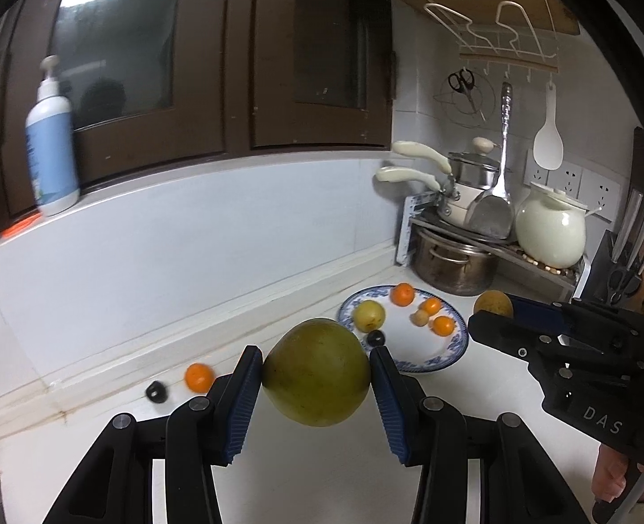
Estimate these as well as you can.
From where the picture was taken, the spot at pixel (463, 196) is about 452 mm away.
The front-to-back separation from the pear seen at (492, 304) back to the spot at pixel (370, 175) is 346 mm.
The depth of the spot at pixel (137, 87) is 236 mm.
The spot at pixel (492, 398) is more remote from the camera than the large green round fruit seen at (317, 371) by 190 mm.
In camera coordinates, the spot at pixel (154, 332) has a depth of 302 mm.
